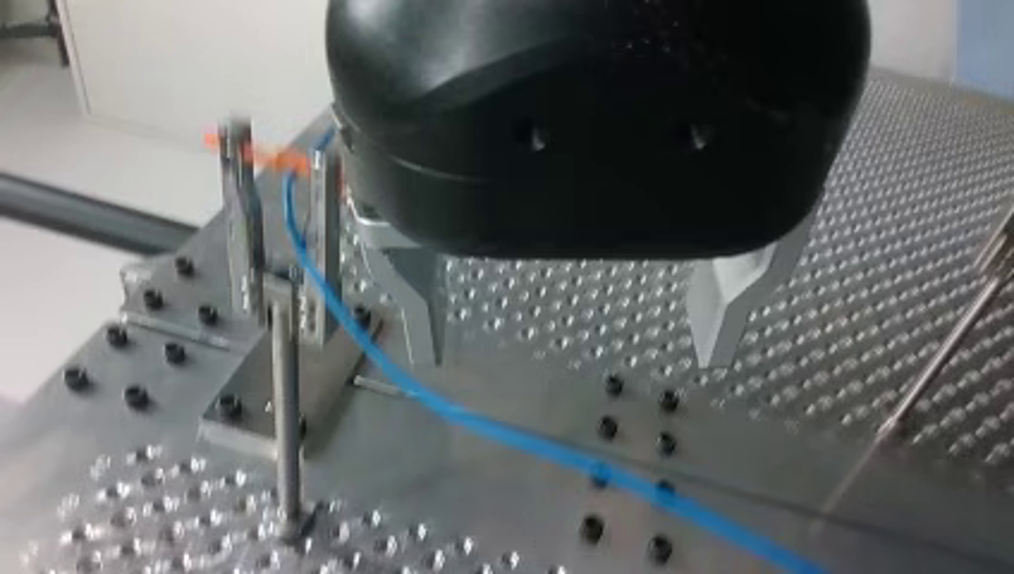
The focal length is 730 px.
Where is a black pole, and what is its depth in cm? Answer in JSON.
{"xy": [37, 204], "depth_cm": 47.4}
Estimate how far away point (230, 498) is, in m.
0.303
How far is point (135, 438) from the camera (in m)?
0.316
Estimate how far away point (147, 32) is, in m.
1.634
